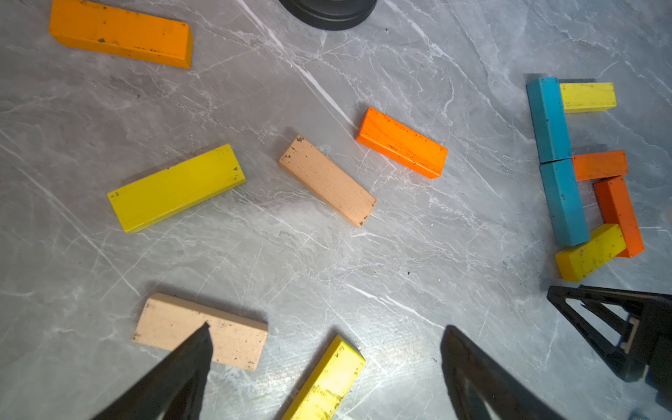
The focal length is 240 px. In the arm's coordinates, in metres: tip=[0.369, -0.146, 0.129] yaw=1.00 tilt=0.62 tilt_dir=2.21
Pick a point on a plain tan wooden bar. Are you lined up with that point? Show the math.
Plain tan wooden bar: at (328, 179)
Going straight down, the gripper lands at: (298, 282)
Gap right in the image ≈ 0.023 m
Gap up in the image ≈ 0.083 m
Image right, in the arm's axes = (cos(yaw), sin(yaw)) = (cos(1.00), sin(1.00)) = (0.540, 0.841)
Image up, in the arm's axes = (-sin(yaw), cos(yaw)) = (-0.841, 0.540)
Move = gap right × image right + gap up × image up = 0.023 × (0.540, 0.841) + 0.083 × (-0.841, 0.540) = (-0.057, 0.064) m
New position = tip + move = (0.369, -0.146) + (-0.057, 0.064) = (0.312, -0.082) m
Distance to move = √((-0.057)² + 0.064²) = 0.086 m
Lined up (within 0.02 m)? 0.086 ≥ 0.02, so no
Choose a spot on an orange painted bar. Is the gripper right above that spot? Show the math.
Orange painted bar: at (399, 144)
Going straight down, the gripper lands at: (298, 282)
Gap right in the image ≈ 0.092 m
Gap up in the image ≈ 0.117 m
Image right, in the arm's axes = (cos(yaw), sin(yaw)) = (cos(1.00), sin(1.00)) = (0.540, 0.841)
Image up, in the arm's axes = (-sin(yaw), cos(yaw)) = (-0.841, 0.540)
Move = gap right × image right + gap up × image up = 0.092 × (0.540, 0.841) + 0.117 × (-0.841, 0.540) = (-0.049, 0.141) m
New position = tip + move = (0.369, -0.146) + (-0.049, 0.141) = (0.320, -0.005) m
Distance to move = √((-0.049)² + 0.141²) = 0.149 m
Lined up (within 0.02 m)? 0.149 ≥ 0.02, so no
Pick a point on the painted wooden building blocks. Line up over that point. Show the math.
Painted wooden building blocks: at (564, 203)
Going straight down, the gripper lands at: (298, 282)
Gap right in the image ≈ 0.293 m
Gap up in the image ≈ 0.069 m
Image right, in the arm's axes = (cos(yaw), sin(yaw)) = (cos(1.00), sin(1.00)) = (0.540, 0.841)
Image up, in the arm's axes = (-sin(yaw), cos(yaw)) = (-0.841, 0.540)
Move = gap right × image right + gap up × image up = 0.293 × (0.540, 0.841) + 0.069 × (-0.841, 0.540) = (0.100, 0.284) m
New position = tip + move = (0.369, -0.146) + (0.100, 0.284) = (0.469, 0.138) m
Distance to move = √(0.100² + 0.284²) = 0.301 m
Lined up already (within 0.02 m)? 0.301 ≥ 0.02, so no
